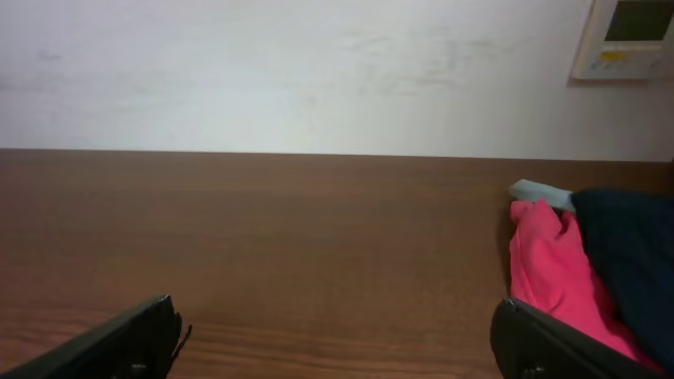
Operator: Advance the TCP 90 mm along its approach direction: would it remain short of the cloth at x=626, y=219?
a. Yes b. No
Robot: a
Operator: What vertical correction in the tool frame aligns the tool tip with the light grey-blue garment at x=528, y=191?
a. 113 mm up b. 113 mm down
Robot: b
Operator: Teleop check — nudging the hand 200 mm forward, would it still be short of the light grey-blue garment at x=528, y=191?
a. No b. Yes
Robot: b
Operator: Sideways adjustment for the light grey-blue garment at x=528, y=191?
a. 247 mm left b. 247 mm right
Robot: b
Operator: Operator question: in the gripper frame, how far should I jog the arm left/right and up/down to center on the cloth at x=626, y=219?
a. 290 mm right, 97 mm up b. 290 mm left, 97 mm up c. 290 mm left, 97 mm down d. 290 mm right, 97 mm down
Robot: d
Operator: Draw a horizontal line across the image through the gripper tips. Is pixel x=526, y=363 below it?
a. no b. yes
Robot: b
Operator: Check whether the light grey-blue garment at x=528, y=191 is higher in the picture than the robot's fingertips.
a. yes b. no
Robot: a
